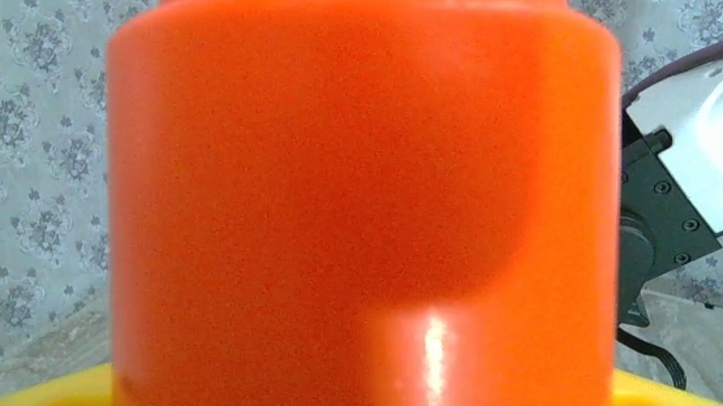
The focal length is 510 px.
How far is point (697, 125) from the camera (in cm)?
20.8
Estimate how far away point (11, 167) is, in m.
0.529
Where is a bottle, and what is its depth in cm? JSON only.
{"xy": [362, 189], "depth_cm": 4.4}
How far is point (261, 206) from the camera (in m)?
0.046
